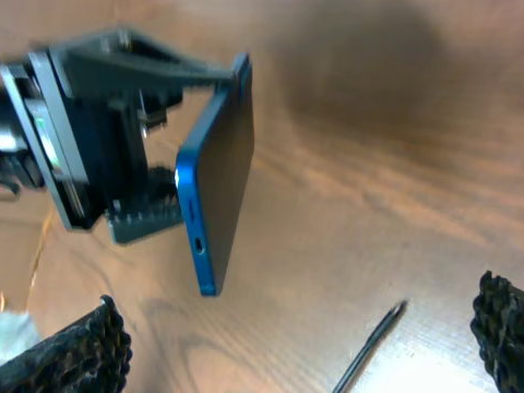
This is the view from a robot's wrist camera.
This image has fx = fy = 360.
How far is the phone from where the picture was taken? A rough figure will do.
Answer:
0.15 metres
pointing line of jaws within 0.02 metres of the phone
(Y/N)
Answer:
N
